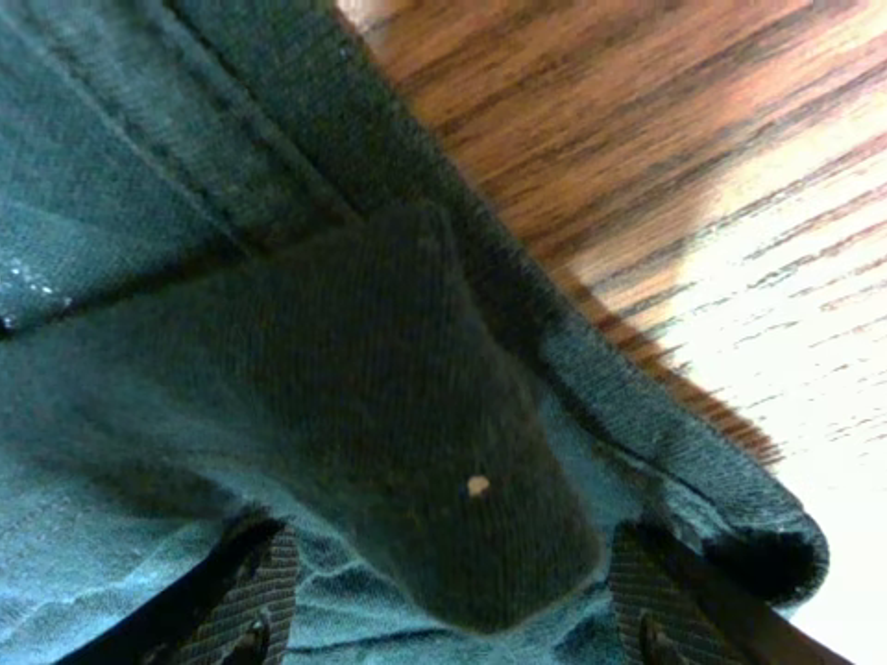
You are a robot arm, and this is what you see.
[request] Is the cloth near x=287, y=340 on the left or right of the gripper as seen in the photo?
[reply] Left, that's it.
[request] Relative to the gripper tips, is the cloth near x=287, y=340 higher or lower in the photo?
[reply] The cloth near x=287, y=340 is higher in the photo.
